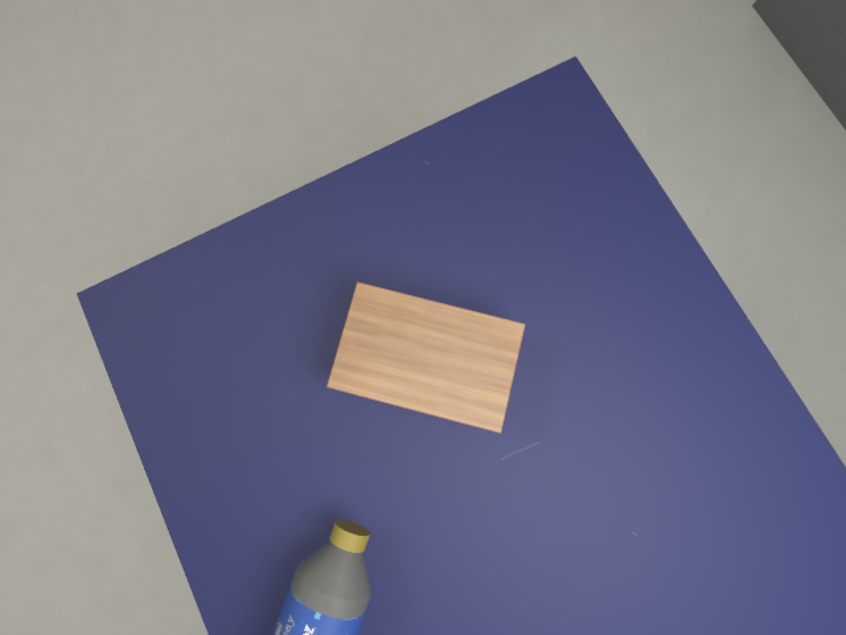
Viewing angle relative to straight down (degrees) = 10°
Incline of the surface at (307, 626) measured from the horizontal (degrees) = 10°
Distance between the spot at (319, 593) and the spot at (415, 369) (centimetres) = 17.9 centimetres
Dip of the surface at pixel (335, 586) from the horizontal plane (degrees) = 36°
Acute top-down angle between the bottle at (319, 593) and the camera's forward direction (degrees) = 22°
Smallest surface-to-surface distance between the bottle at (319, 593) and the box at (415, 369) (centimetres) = 10.3 centimetres
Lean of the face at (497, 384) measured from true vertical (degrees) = 90°
